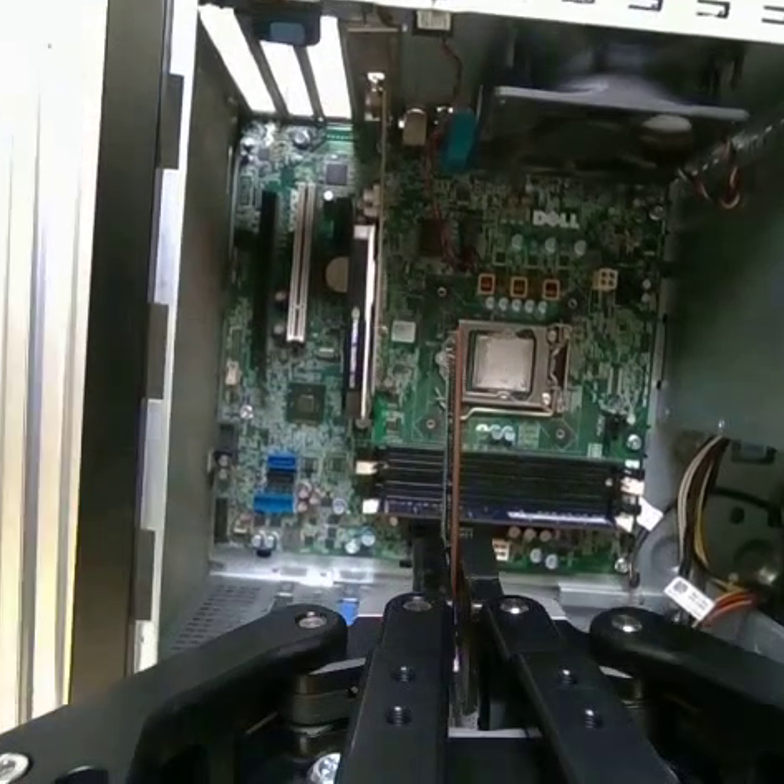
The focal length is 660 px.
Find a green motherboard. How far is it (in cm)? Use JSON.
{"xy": [541, 262], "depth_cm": 37.3}
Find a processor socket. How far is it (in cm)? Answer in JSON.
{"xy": [516, 362], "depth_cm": 37.1}
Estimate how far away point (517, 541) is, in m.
0.379
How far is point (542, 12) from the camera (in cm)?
21.1
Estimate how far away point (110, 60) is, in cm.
21.0
